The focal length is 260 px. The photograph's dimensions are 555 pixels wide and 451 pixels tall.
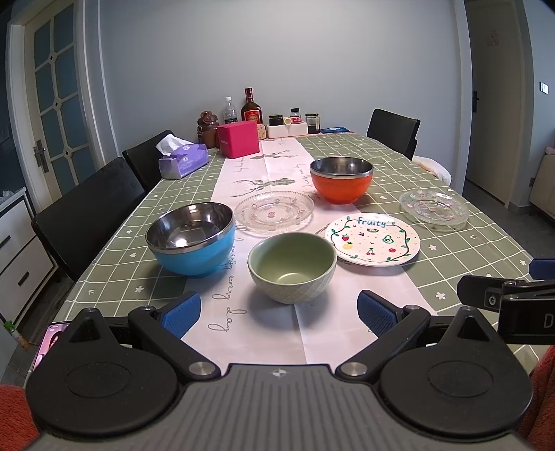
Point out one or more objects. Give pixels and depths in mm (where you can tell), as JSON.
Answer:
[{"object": "blue bowl", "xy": [190, 239]}, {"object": "green bowl", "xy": [292, 267], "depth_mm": 331}, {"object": "bench", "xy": [433, 169]}]

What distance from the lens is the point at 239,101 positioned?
3.770ft

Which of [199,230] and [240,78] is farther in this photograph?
[240,78]

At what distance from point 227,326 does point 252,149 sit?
0.774m

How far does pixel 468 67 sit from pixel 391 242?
5.317ft

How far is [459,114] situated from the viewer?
1229 mm

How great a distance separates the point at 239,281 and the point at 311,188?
32.7cm

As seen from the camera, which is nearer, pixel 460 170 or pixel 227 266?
pixel 227 266

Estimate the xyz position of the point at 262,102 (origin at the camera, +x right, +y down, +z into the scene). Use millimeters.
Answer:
(-79, -633, 1165)

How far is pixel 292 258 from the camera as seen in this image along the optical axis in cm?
33.1

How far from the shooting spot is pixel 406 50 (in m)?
1.044

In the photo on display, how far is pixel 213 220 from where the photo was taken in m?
0.384

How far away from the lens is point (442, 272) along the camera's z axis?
11.98 inches

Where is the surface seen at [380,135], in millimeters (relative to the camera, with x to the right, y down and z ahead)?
(436, -410, 990)

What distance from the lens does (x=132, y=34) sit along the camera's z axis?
889 mm

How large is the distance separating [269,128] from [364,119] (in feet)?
1.719

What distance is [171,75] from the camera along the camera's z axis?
1.043 metres

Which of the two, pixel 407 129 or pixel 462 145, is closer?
pixel 407 129
